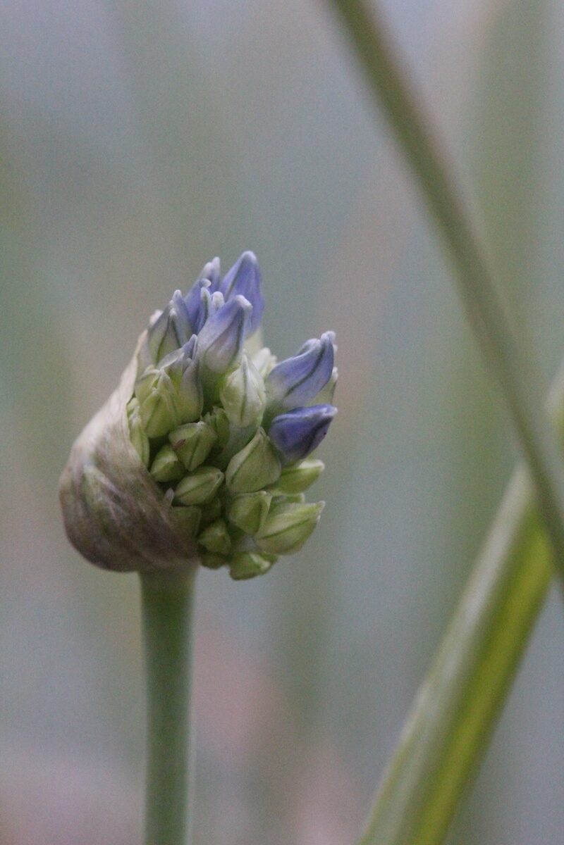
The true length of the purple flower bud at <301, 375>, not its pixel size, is 0.6 inches.
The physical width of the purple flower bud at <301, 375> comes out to 0.3 inches.
